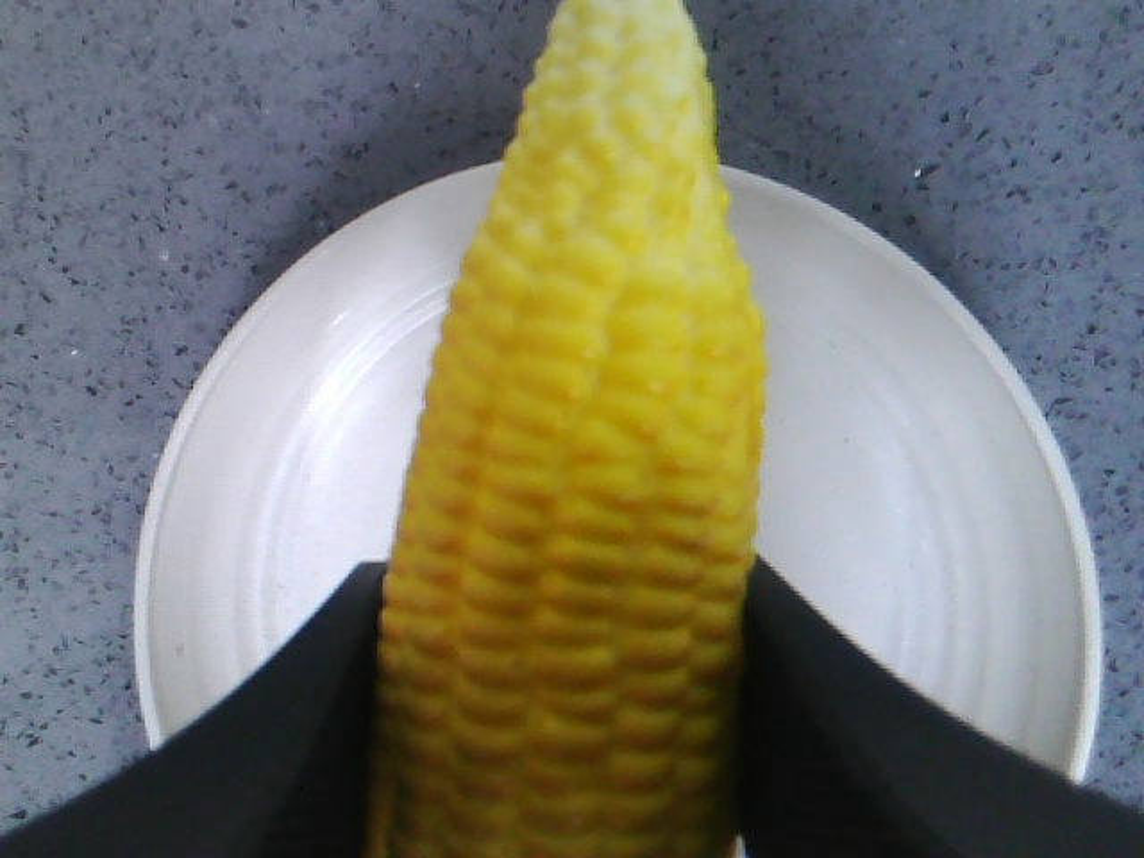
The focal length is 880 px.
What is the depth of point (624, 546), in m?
0.09
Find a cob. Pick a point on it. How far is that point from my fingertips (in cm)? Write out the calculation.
Where the fingertips would meet: pixel (554, 605), depth ≈ 12.0 cm
Cob: pixel (558, 653), depth ≈ 8.8 cm
Forward = object depth - fingertip depth = 8.8 - 12.0 = -3.2 cm
Right of the fingertips ≈ 0.0 cm
Down from the fingertips ≈ -0.3 cm
Total distance = sqrt(forward^2 + right^2 + down^2) = sqrt((-3.2)^2 + 0.0^2 + (-0.3)^2) = 3.2 cm
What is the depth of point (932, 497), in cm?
18.5
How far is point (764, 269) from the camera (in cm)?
18.1
